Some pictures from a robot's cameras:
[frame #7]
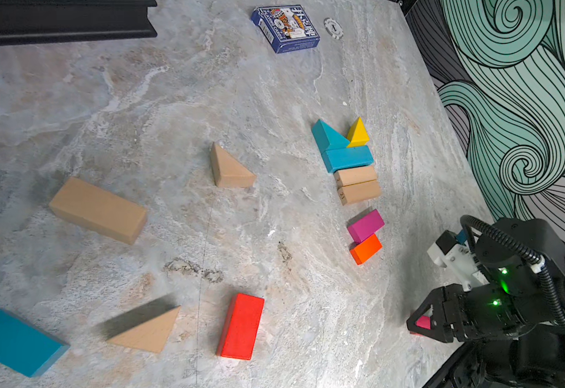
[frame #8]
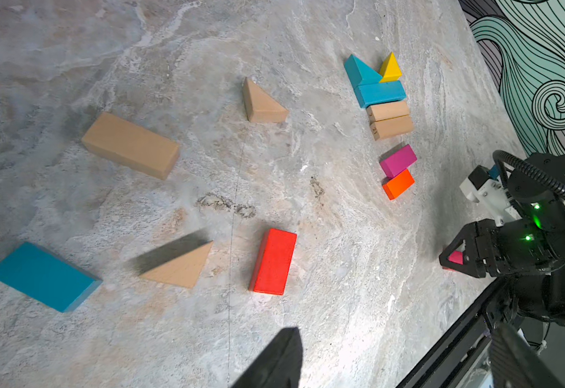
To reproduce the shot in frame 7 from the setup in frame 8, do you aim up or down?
up
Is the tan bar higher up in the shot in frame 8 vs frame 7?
yes
